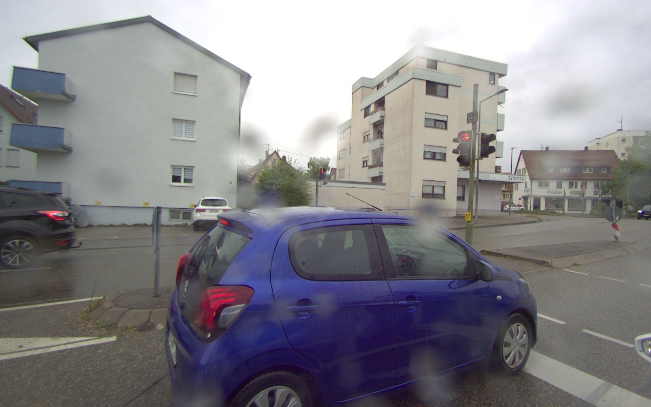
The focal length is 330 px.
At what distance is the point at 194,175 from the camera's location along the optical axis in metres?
20.0

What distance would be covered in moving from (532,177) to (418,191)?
51254 mm

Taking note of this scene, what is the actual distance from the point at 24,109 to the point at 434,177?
4063 cm

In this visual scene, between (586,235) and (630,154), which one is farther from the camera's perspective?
(630,154)

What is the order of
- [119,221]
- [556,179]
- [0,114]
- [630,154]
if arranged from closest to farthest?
[119,221] → [0,114] → [630,154] → [556,179]

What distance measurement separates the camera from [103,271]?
18.3m

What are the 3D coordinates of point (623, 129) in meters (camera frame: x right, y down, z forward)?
(59.78, -14.93, 67.61)

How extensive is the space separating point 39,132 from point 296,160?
41.9ft

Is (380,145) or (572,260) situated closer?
(572,260)

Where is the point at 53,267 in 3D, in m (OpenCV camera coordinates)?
(-5.69, 1.23, 6.91)

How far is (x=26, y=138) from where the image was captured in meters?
16.3

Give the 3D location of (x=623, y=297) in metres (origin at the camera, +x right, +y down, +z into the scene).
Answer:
(10.89, 3.25, 12.32)

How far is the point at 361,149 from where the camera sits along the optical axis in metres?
38.6

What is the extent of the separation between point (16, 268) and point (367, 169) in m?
31.4

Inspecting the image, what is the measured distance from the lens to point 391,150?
32252mm

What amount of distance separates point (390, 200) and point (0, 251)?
2835 cm

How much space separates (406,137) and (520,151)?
5525 cm

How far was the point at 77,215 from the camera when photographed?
24.4ft

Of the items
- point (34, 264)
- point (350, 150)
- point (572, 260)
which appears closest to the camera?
point (34, 264)

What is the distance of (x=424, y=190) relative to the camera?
98.2ft

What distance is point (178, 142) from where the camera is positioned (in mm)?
19636

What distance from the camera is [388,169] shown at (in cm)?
3252

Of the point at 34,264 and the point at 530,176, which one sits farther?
the point at 530,176
